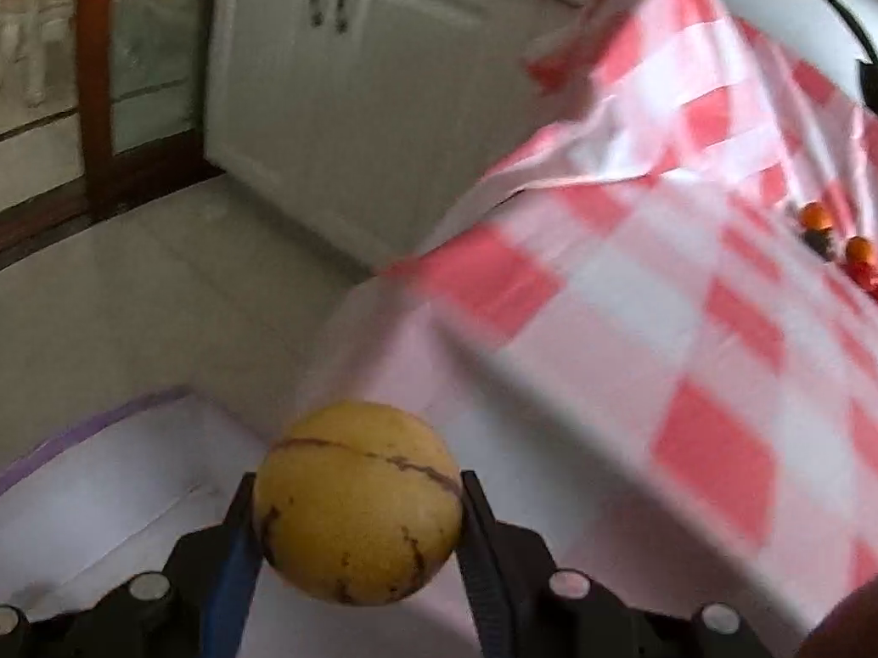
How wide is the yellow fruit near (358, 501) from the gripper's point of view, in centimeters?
About 4 centimeters.

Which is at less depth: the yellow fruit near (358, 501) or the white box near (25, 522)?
The yellow fruit.

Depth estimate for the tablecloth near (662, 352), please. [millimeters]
About 178 millimeters.

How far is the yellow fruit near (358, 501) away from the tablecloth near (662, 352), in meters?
About 0.15 meters.

